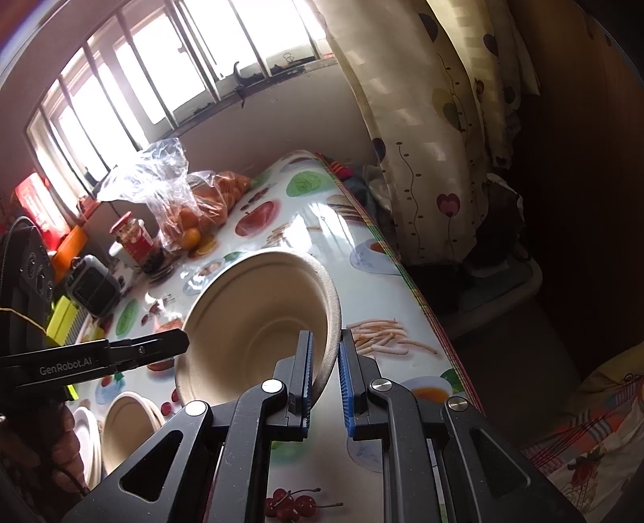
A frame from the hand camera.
Could you estimate how far pixel 352,269 is from the camera? (in m) Tell me briefly.

About 0.247 meters.

Is pixel 349,218 in front of pixel 303,402, as seen from the camera? (Y/N)

N.

What's the straight distance from pixel 181,170 over to pixel 349,218? (in m) Answer in a sentence.

I get 0.389 meters.

please estimate depth for pixel 328,295
(in m) Tell me briefly.

0.127 meters.

What depth would a depth sensor at the camera report for pixel 181,170? (in m) Tell me briefly.

0.436 meters.

Work out how far pixel 448,111 is from the camera's viewpoint. (in m) Answer in a sentence.

It's about 0.271 meters away.

